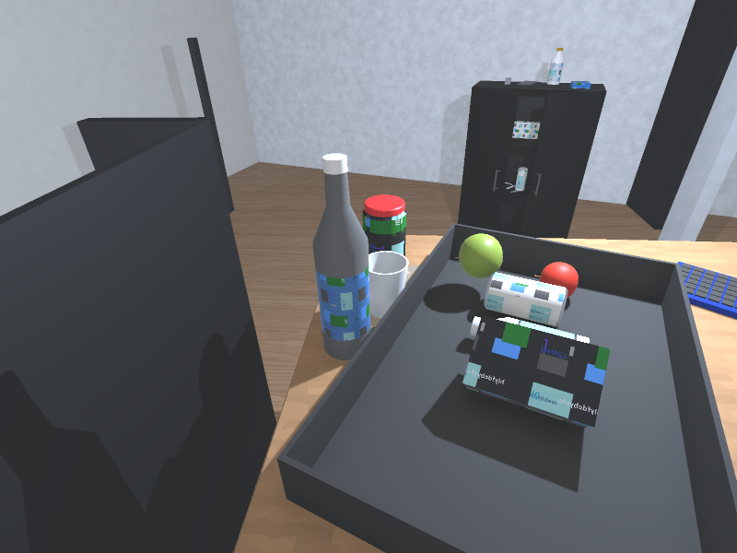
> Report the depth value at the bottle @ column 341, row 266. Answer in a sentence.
From the lens, the bottle @ column 341, row 266 is about 53 cm away.
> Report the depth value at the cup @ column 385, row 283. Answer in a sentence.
From the lens, the cup @ column 385, row 283 is about 65 cm away.
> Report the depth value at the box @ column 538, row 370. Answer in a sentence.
From the lens, the box @ column 538, row 370 is about 49 cm away.
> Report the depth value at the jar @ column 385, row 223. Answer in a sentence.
From the lens, the jar @ column 385, row 223 is about 75 cm away.
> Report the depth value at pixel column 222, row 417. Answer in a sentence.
From the lens, pixel column 222, row 417 is about 100 cm away.
